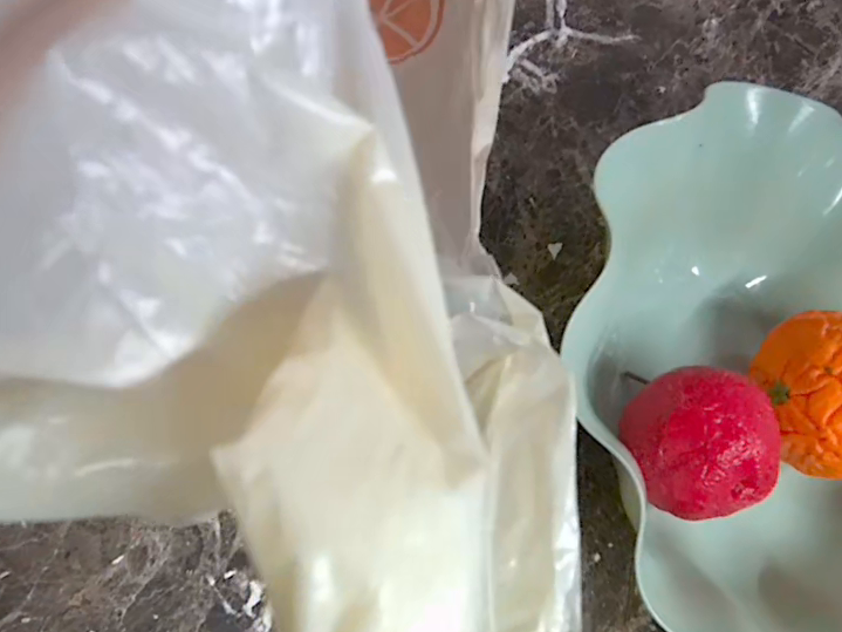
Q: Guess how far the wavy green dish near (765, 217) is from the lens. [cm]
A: Approximately 35.2 cm.
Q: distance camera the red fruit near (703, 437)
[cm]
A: Approximately 28.3 cm.
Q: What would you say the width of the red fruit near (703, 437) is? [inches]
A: Approximately 2.0 in.
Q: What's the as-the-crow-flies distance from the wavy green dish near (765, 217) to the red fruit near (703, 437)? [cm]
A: Approximately 12.3 cm.
